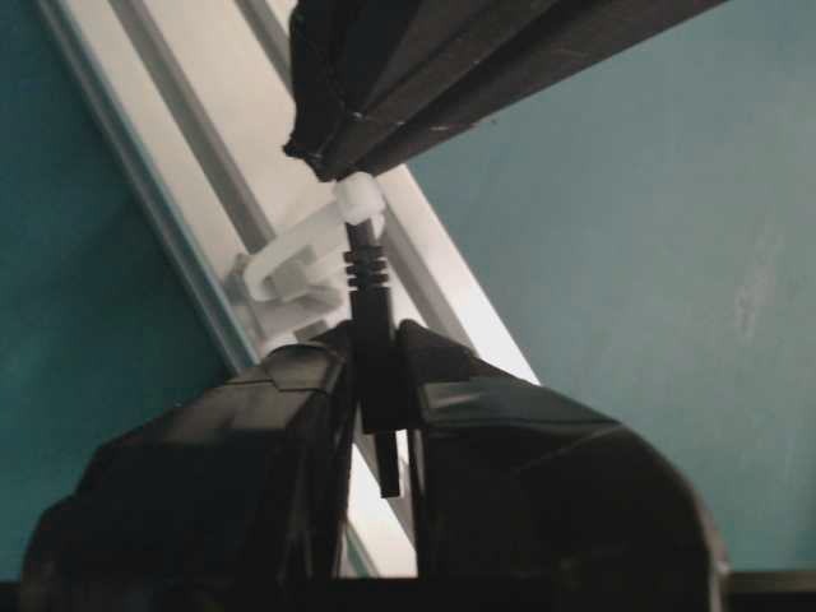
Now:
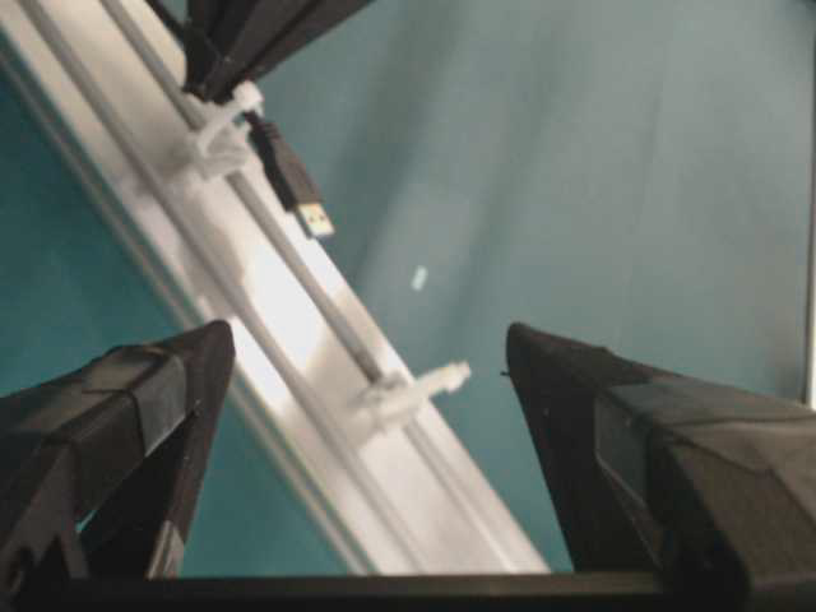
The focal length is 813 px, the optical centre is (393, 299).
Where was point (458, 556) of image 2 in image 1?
out of view
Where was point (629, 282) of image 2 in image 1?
out of view
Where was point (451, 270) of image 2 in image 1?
out of view
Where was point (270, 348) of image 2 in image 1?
out of view
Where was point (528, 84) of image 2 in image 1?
out of view
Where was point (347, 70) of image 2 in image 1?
[799, 394]
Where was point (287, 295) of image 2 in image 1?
out of view
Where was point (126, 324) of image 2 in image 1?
out of view
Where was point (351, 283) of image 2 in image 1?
out of view
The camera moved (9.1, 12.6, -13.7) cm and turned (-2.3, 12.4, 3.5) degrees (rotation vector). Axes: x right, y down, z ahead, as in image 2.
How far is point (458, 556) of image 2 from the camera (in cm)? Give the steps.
Same point in image 1: out of view, so can't triangulate
Estimated depth ≈ 31.4 cm
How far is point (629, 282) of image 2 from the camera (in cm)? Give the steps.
Same point in image 1: out of view, so can't triangulate
Estimated depth ≈ 44.3 cm
